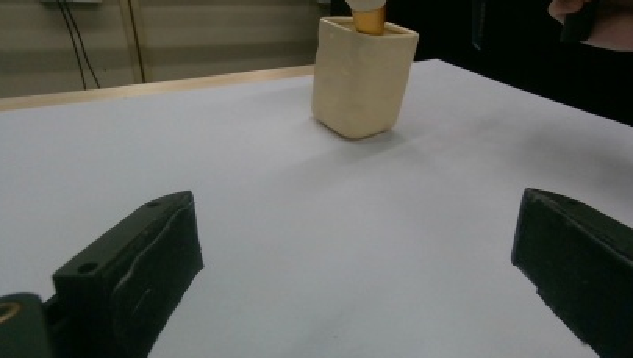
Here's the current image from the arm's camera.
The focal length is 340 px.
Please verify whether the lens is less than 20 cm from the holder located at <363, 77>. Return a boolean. false
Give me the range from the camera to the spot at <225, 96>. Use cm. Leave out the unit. 42.9
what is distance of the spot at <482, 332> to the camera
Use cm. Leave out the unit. 19.0
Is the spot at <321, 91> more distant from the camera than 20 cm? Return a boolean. true
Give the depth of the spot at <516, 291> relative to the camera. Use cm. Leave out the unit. 21.8
